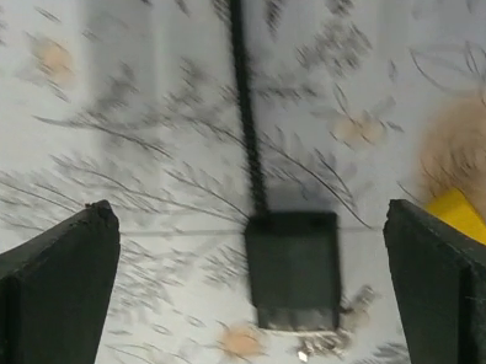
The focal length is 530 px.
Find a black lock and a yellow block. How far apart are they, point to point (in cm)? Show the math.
Black lock: pixel (293, 236), depth ≈ 18.1 cm
Yellow block: pixel (446, 203), depth ≈ 18.2 cm
Difference in the image plane ≈ 5.3 cm
Depth difference = 18.2 - 18.1 = 0.1 cm
Straight-line distance = √(difference in the image plane² + depth difference²) = √(5.3² + 0.1²) = 5.3 cm
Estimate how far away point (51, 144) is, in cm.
19.9
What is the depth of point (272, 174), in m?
0.192
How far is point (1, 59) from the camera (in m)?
0.191
